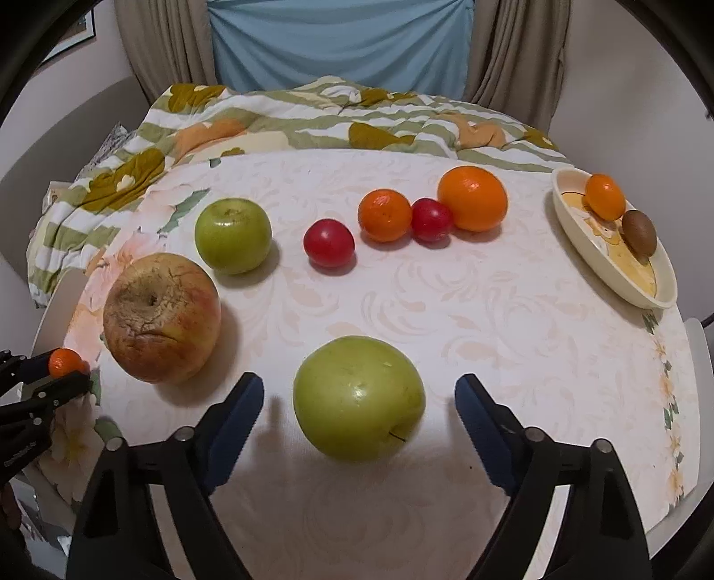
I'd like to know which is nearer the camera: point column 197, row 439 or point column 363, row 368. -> point column 197, row 439
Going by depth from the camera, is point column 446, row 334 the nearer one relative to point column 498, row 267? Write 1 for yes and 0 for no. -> 1
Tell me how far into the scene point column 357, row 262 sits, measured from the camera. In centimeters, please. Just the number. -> 18.4
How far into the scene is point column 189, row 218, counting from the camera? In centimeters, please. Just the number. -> 21.6
